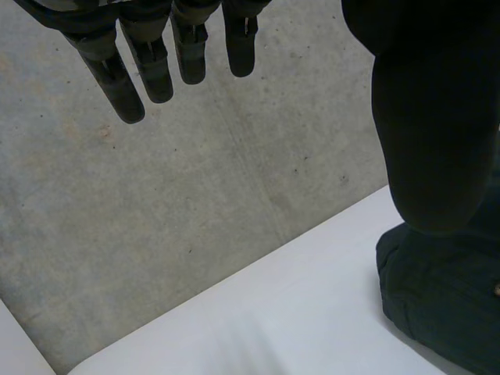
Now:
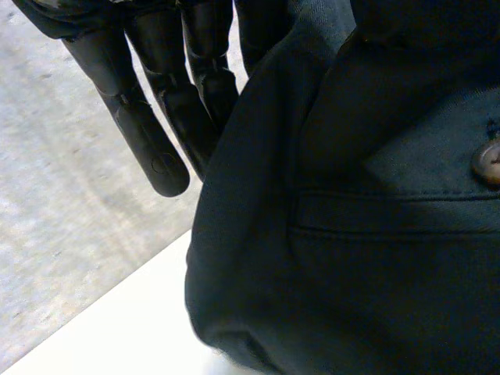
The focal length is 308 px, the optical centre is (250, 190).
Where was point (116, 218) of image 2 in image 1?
[276, 211]
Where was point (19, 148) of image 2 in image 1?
[230, 162]
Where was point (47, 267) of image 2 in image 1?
[236, 235]
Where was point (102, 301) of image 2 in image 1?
[263, 261]
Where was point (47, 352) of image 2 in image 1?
[238, 284]
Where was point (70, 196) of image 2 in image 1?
[253, 194]
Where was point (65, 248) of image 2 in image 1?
[246, 226]
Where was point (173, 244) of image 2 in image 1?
[307, 233]
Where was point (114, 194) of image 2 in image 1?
[277, 196]
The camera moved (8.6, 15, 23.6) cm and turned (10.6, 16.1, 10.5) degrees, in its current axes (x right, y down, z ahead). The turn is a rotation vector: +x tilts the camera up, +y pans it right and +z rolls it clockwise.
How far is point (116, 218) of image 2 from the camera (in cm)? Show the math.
In image 1: (276, 211)
Lens distortion: small
With the camera's turn undone = (276, 211) rotated by (-10.6, -16.1, -10.5) degrees = (197, 273)
Shift in x = 197 − 116 = 81 px
Pixels from centre = 197 − 250 = -53 px
Depth = (focal length × move right − pixels from centre × move ahead) ÷ shift = (308 × 8.6 − (-53) × 23.6) ÷ 81 = (2648.8 − (-1250.8)) ÷ 81 = 3899.6 ÷ 81 = 48.1 cm
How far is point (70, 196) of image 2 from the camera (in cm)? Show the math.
In image 1: (253, 194)
Lens distortion: small
With the camera's turn undone = (253, 194) rotated by (-10.6, -16.1, -10.5) degrees = (170, 261)
Shift in x = 170 − 70 = 100 px
Pixels from centre = 170 − 250 = -80 px
Depth = (focal length × move right − pixels from centre × move ahead) ÷ shift = (308 × 8.6 − (-80) × 23.6) ÷ 100 = (2648.8 − (-1888)) ÷ 100 = 4536.8 ÷ 100 = 45.4 cm
